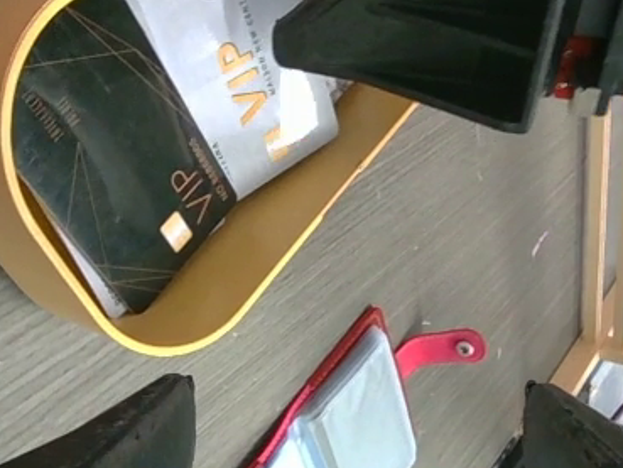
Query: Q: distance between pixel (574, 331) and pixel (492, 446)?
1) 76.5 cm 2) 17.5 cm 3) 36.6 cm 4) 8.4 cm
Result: 2
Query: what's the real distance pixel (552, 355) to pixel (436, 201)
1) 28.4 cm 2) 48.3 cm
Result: 1
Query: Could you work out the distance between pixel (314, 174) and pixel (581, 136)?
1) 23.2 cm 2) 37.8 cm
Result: 2
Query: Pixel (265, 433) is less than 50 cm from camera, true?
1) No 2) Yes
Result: 2
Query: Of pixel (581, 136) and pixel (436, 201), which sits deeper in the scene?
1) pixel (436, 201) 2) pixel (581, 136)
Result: 2
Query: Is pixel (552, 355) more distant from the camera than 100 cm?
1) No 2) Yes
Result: 1
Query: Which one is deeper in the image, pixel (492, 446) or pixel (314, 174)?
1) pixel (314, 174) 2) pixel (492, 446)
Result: 2
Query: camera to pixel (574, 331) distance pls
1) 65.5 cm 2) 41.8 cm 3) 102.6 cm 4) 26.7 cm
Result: 1
